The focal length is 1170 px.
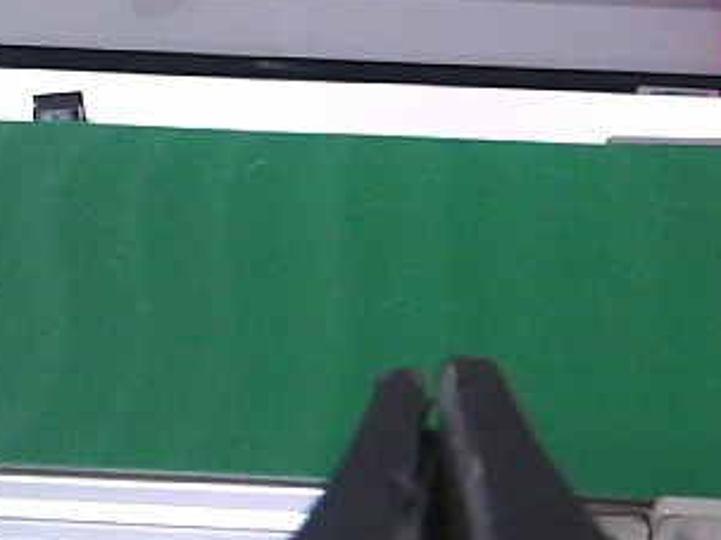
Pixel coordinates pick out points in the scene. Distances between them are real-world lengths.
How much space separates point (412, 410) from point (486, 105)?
17.53 inches

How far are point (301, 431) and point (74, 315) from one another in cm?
7.4

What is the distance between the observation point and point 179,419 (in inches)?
10.74

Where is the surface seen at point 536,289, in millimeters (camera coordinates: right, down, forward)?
(46, 5, 306)

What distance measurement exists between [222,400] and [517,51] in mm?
319

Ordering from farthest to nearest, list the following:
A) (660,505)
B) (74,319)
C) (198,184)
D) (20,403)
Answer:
(198,184) > (74,319) > (20,403) > (660,505)

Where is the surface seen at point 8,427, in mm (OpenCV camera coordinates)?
(-78, 34, 272)

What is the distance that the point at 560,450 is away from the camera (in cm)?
25.9

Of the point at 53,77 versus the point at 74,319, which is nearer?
the point at 74,319

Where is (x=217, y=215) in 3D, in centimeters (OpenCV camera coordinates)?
(-4.1, -1.6, 34.0)

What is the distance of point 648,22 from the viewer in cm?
52.5

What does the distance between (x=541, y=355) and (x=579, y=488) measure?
43 mm

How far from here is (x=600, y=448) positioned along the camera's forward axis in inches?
10.21

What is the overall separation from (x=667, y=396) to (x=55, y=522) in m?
0.138

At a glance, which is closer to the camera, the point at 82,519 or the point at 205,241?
the point at 82,519

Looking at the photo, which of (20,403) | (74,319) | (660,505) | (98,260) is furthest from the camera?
(98,260)

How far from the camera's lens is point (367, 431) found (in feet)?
0.326

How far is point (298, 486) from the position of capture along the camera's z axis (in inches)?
10.08

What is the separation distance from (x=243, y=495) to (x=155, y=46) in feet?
1.186

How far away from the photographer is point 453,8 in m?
0.534

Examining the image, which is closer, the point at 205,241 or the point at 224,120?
the point at 205,241

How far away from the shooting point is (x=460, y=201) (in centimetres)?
34.2

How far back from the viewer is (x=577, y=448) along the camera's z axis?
0.852 ft
